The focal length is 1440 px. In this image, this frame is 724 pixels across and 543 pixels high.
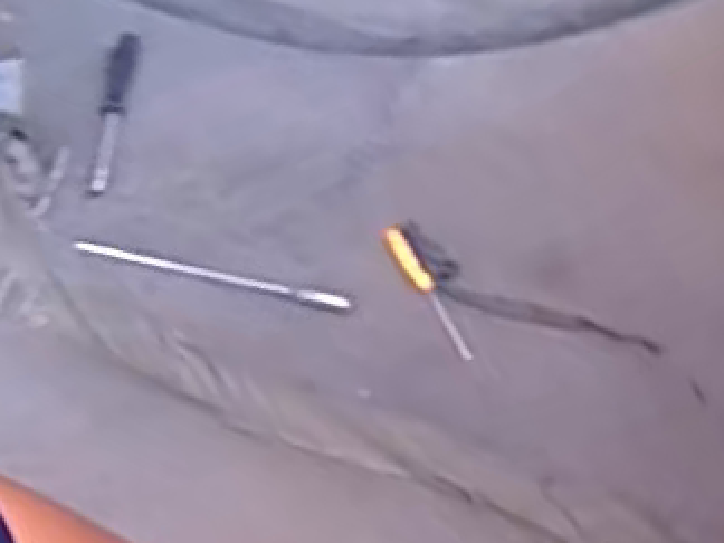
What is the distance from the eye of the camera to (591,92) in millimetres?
1181

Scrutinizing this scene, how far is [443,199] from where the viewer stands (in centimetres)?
117.4

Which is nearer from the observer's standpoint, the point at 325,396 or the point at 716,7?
the point at 325,396

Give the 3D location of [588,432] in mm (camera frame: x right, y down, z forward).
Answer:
(170, 121, 1111)

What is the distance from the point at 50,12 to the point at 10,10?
0.037 meters

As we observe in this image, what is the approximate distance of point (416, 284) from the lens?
3.774 feet

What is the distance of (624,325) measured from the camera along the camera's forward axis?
1137mm

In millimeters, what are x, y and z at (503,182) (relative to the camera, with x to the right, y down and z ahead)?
(114, -72, 1173)

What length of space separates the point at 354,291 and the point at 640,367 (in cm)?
22.6

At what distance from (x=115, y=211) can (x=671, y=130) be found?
46.2cm

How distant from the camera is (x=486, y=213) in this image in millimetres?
1168

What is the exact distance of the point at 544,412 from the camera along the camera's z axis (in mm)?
1117

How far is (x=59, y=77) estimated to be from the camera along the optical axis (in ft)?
4.157

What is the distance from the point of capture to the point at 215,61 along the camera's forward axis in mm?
1280

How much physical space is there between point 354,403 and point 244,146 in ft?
0.892

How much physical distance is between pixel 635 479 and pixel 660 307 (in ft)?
0.446

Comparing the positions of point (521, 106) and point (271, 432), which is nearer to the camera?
point (271, 432)

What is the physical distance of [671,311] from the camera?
3.738 ft

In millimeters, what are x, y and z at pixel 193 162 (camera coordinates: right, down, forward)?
(-145, -94, 1225)

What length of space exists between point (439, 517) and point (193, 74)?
0.464 m

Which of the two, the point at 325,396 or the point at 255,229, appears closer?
the point at 325,396
